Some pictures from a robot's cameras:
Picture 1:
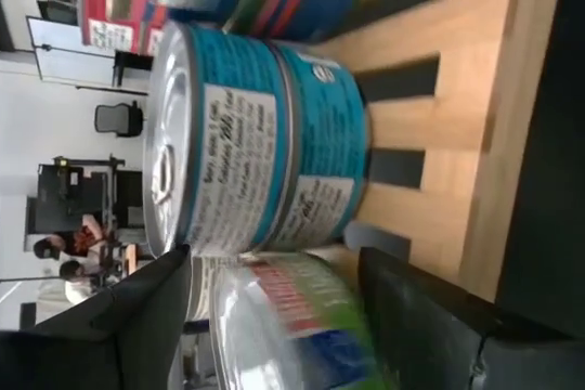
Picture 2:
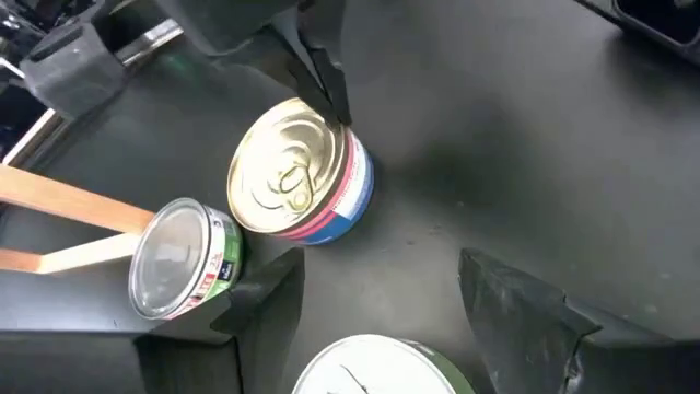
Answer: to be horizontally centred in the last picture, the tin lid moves right.
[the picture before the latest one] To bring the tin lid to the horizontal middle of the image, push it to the right.
